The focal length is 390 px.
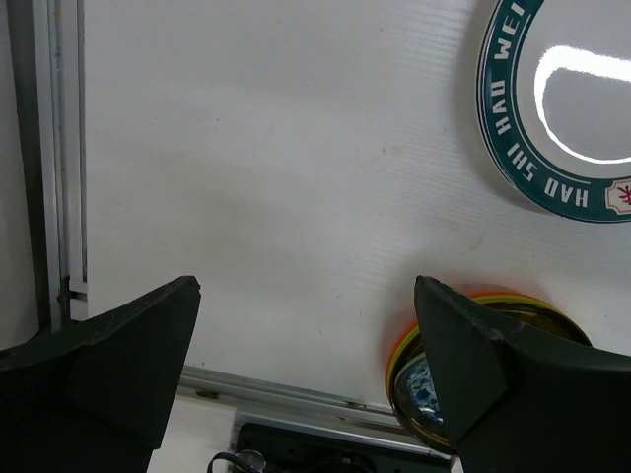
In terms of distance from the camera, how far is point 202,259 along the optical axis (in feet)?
0.94

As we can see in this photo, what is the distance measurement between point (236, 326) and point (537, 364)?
268mm

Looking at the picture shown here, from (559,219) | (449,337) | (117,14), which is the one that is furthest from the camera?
(559,219)

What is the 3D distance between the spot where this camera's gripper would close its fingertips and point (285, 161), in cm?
13.0

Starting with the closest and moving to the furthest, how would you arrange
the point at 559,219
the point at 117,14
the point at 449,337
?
1. the point at 449,337
2. the point at 117,14
3. the point at 559,219

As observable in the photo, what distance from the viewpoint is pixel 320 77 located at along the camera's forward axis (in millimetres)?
237

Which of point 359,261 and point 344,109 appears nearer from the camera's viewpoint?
point 344,109

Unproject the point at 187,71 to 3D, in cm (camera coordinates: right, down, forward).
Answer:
(-8.2, -10.7, 24.0)

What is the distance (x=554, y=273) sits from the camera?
0.28 meters

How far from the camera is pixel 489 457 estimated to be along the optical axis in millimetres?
84

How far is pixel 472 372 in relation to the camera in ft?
0.30

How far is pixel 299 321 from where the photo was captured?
304mm

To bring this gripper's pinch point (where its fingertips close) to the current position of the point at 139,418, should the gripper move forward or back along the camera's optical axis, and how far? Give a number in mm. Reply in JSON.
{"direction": "back", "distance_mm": 49}

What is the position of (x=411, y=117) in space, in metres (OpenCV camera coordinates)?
(0.059, -0.079, 0.244)

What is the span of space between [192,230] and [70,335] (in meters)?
0.20

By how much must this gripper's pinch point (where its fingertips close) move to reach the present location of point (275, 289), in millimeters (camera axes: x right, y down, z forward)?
(-27, 20, 145)

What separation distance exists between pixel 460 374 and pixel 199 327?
0.25 m

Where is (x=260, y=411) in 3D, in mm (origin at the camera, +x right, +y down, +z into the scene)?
(-51, 150, 341)

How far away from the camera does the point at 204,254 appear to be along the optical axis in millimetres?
286

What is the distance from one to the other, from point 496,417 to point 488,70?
198 millimetres

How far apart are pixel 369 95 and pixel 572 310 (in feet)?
0.73

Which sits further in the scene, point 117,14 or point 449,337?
point 117,14

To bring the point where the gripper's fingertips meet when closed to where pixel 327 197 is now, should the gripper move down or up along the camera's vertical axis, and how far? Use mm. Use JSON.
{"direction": "up", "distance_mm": 47}

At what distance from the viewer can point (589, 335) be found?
0.30 m

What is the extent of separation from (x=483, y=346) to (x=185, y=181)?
9.09 inches

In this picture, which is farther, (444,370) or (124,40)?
(124,40)

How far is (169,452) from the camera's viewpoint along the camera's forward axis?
13.93 inches
